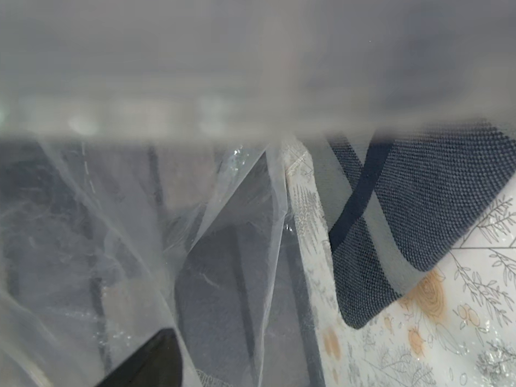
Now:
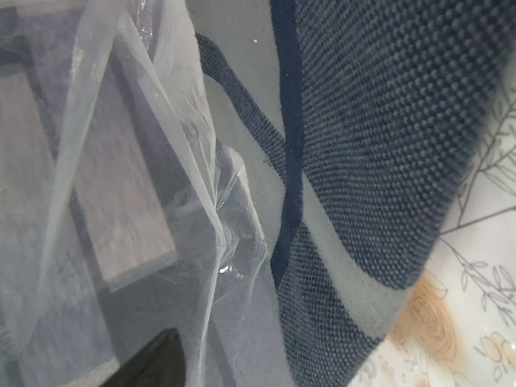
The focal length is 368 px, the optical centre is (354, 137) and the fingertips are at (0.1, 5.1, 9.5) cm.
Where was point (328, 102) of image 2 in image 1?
[407, 170]
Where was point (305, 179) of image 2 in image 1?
[374, 195]
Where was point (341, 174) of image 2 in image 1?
[403, 204]
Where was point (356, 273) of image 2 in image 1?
[398, 256]
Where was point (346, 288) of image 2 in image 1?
[388, 263]
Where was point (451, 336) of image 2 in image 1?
[440, 303]
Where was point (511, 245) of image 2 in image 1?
[484, 263]
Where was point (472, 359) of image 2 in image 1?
[450, 316]
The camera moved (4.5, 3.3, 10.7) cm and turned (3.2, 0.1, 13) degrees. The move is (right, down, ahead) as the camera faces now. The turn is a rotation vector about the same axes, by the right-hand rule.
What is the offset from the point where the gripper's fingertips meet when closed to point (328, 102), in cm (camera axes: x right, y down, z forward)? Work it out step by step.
Same point in image 1: (407, 170)
Lens distortion: small
With the camera's turn undone = (407, 170) rotated by (-3.2, -0.1, -13) degrees = (415, 178)
Disparity in x = 415 - 328 = 87 px
Pixels from centre = 415 - 354 = 61 px
Depth = (focal length * move right - pixels from centre * move ahead) / disparity = (368 * 4.5 - 61 * 10.7) / 87 = (1656 - 652.7) / 87 = 1003.3 / 87 = 11.5 cm
Right of the camera = (x - centre x) * depth / focal length = (328 - 354) * 11.5 / 368 = -0.8 cm
Down from the camera = (y - centre y) * depth / focal length = (102 - 137) * 11.5 / 368 = -1.1 cm
From the fingertips = (right, down, depth) - fingertips = (-0.8, -1.1, 11.5) - (0.1, 5.1, 9.5) = (-0.9, -6.2, 2.0) cm
Would the fingertips close on that exact spot? no
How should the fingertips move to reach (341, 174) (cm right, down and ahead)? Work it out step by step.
Same point in image 1: (403, 204)
Lens distortion: small
With the camera's turn undone = (403, 204) rotated by (-3.2, -0.1, -13) degrees = (419, 212)
Disparity in x = 419 - 341 = 78 px
Pixels from centre = 419 - 354 = 65 px
Depth = (focal length * move right - pixels from centre * move ahead) / disparity = (368 * 4.5 - 65 * 10.7) / 78 = (1656 - 695.5) / 78 = 960.5 / 78 = 12.3 cm
Right of the camera = (x - centre x) * depth / focal length = (341 - 354) * 12.3 / 368 = -0.4 cm
Down from the camera = (y - centre y) * depth / focal length = (174 - 137) * 12.3 / 368 = 1.2 cm
From the fingertips = (right, down, depth) - fingertips = (-0.4, 1.2, 12.3) - (0.1, 5.1, 9.5) = (-0.5, -3.9, 2.8) cm
Would the fingertips close on that exact spot? no
